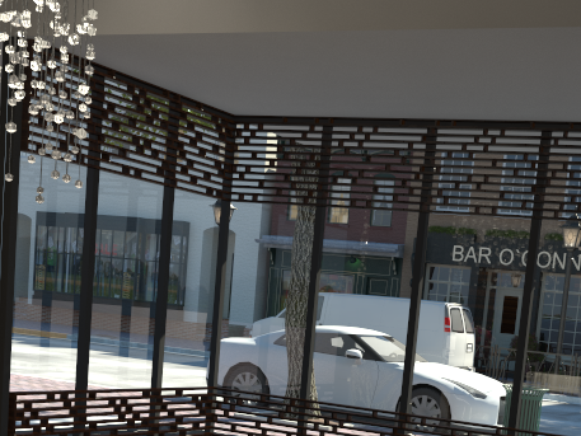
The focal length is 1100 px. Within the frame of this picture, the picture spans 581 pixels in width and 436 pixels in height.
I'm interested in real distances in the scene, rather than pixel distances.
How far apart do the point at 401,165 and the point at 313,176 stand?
0.72m

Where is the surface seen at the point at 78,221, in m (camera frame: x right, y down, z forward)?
(-1.41, 0.05, 7.69)

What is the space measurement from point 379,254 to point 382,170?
1.99 feet

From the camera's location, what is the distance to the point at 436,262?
8.13m

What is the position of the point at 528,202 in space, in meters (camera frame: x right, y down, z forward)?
(1.66, -0.11, 7.79)

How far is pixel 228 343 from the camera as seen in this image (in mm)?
8969

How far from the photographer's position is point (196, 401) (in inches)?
343

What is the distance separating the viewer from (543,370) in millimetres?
7610

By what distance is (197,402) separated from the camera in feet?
28.5

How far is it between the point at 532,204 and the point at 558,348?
40.7 inches

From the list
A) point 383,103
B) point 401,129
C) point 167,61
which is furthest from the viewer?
point 401,129

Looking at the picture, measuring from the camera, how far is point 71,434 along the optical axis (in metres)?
7.62

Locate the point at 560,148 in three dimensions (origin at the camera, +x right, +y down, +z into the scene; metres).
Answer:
(1.85, -0.48, 7.72)

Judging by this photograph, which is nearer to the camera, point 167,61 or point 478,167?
point 167,61

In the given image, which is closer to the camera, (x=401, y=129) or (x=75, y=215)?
(x=75, y=215)

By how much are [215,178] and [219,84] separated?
128cm

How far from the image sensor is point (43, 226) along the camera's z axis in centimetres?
741

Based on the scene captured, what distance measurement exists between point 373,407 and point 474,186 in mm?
1793

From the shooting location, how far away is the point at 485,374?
25.7 feet

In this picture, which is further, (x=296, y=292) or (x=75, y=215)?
(x=296, y=292)

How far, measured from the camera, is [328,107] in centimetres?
825

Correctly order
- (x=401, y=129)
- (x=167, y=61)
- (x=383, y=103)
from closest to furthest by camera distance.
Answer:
1. (x=167, y=61)
2. (x=383, y=103)
3. (x=401, y=129)

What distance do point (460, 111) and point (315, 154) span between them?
4.35 ft
